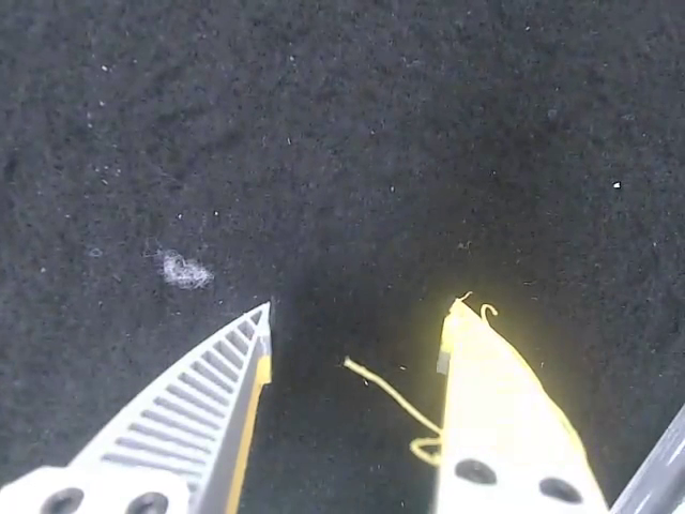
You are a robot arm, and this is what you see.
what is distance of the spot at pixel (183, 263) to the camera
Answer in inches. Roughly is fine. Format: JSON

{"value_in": 6}

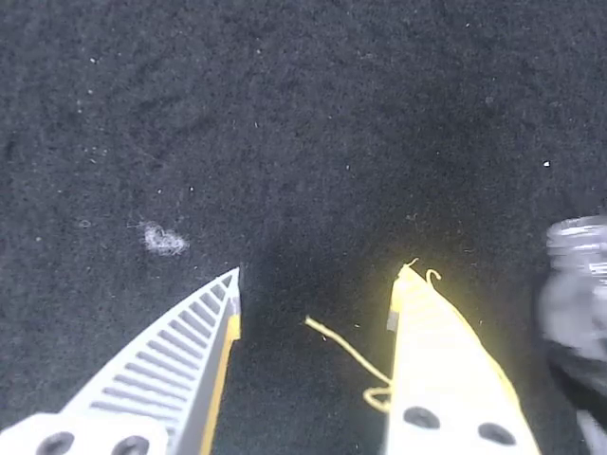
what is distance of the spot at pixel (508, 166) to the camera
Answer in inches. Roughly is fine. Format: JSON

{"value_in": 6}

